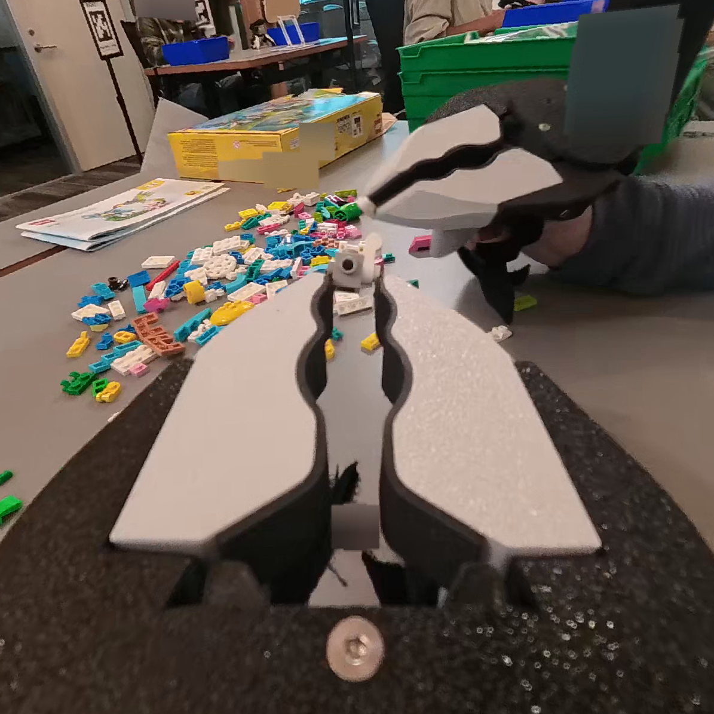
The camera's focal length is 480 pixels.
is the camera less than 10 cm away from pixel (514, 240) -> No.
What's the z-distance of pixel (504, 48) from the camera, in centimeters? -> 46.3 cm.
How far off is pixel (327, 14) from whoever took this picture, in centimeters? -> 465.1 cm.
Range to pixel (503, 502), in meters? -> 0.071 m.
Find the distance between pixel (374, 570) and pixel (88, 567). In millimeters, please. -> 133 mm.
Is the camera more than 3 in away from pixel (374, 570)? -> Yes.
